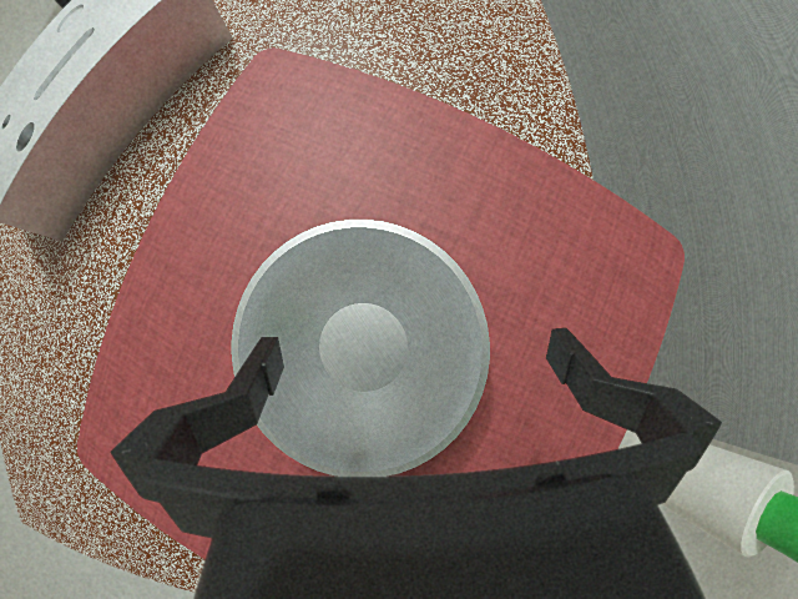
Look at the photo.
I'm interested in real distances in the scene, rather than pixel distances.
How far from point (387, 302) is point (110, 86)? 0.233 meters
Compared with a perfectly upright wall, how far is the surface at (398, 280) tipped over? 46°
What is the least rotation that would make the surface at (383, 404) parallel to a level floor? 41°
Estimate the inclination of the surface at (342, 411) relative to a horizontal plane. 42°
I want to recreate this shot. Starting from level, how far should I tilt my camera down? 86°
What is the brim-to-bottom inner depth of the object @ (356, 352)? 0.036 meters
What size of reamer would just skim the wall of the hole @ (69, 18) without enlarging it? 0.030 meters
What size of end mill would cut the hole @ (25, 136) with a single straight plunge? 0.022 meters
